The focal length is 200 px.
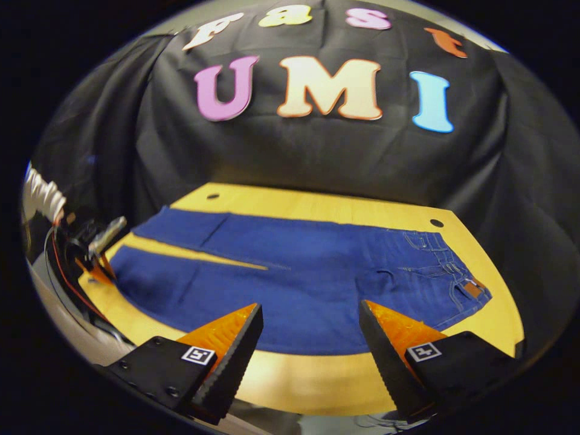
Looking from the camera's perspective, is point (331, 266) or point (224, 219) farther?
point (224, 219)

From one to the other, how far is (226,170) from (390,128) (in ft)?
2.172

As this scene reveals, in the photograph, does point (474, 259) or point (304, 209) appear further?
point (304, 209)

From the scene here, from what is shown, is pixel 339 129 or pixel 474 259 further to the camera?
pixel 339 129

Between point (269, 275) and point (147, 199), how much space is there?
0.908 metres

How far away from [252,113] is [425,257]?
76.1 cm

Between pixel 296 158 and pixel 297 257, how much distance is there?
438 mm

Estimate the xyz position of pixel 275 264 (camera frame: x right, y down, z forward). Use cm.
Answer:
(-3.3, 11.1, 39.7)

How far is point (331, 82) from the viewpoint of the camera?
507mm

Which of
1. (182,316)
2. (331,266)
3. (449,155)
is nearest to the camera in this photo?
(182,316)

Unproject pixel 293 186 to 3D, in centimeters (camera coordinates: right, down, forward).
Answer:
(1.2, -13.8, 75.0)

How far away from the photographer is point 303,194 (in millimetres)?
743

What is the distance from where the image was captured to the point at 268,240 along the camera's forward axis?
1.560 ft

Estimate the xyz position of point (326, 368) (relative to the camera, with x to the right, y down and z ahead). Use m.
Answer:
(0.043, 0.241, 0.190)

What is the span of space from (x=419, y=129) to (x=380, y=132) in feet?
0.541

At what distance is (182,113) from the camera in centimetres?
58.2

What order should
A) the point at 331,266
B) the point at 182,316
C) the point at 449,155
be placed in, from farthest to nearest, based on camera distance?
the point at 449,155 > the point at 331,266 > the point at 182,316

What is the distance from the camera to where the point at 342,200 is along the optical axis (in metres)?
0.695

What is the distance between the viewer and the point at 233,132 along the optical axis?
660mm

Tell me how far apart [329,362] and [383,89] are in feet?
2.811

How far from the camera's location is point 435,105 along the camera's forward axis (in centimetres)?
45.5

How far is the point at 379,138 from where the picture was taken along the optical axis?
22.98 inches

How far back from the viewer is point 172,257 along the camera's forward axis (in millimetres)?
402
